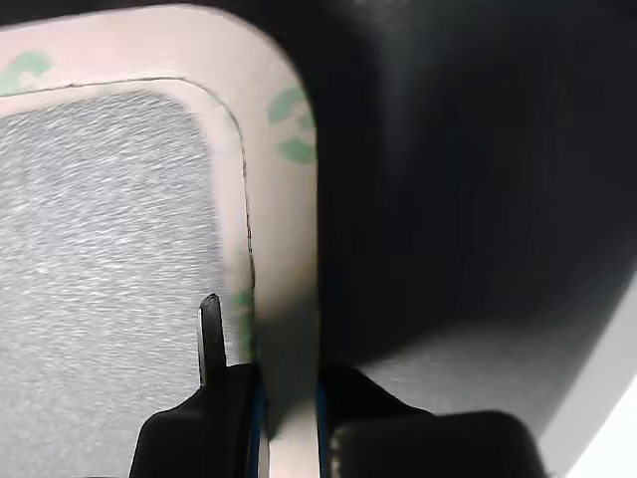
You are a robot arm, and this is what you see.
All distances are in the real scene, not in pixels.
- the spot at (x=125, y=274)–the spot at (x=475, y=319) distance: 2.6 inches
- the spot at (x=124, y=283) camera depth: 4.8 inches
- straight-line distance the spot at (x=535, y=159) to the spot at (x=124, y=283): 3.0 inches
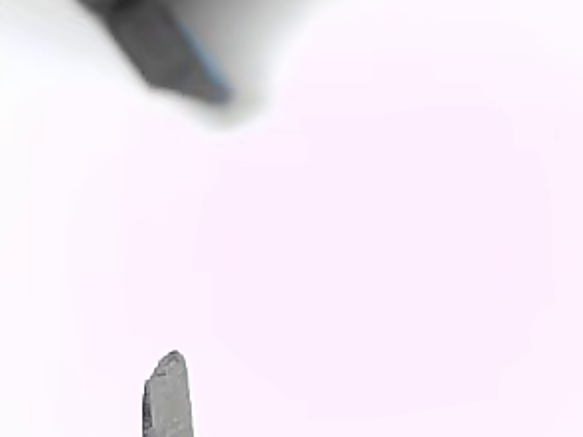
- the spot at (x=66, y=339)–the spot at (x=500, y=173) distance: 5.3 inches
- the spot at (x=234, y=204) camera depth: 15.5 inches
- straight-line distance the spot at (x=338, y=8) to the spot at (x=251, y=137): 1.9 inches
